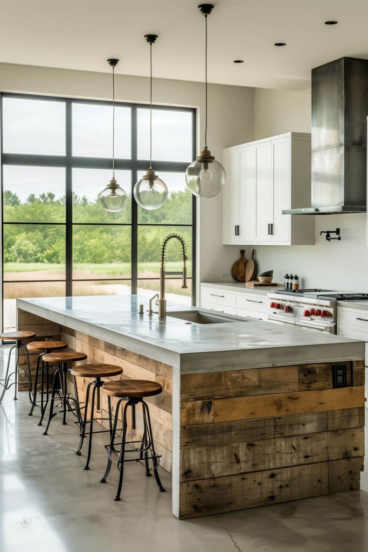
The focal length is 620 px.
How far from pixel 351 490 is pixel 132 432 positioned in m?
1.60

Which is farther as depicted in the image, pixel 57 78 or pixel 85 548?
pixel 57 78

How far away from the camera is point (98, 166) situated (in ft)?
26.5

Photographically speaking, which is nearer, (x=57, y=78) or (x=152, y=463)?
(x=152, y=463)

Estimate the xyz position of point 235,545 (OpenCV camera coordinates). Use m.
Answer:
(0.23, 1.21, 2.77)

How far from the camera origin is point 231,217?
829 centimetres

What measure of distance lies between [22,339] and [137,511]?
2771 millimetres

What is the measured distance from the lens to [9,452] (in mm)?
4062

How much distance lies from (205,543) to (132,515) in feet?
1.53

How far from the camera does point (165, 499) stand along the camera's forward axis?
131 inches

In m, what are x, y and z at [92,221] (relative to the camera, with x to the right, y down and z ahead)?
(-1.19, -0.72, 8.10)

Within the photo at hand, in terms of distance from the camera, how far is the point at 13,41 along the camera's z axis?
5398 millimetres

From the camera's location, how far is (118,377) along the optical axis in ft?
15.4

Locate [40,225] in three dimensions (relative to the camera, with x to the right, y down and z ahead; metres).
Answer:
(-1.83, -0.64, 7.86)

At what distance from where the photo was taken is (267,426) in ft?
10.6

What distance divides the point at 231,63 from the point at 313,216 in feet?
6.68

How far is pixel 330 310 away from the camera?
226 inches

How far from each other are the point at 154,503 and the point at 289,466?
2.44ft

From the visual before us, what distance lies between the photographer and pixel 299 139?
22.7 ft

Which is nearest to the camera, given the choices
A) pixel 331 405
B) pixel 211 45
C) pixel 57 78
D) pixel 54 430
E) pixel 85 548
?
pixel 85 548

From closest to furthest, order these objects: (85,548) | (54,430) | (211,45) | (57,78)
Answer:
(85,548) < (54,430) < (211,45) < (57,78)

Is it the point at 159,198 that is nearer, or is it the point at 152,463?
the point at 152,463

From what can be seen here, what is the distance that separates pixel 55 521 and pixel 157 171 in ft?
19.6
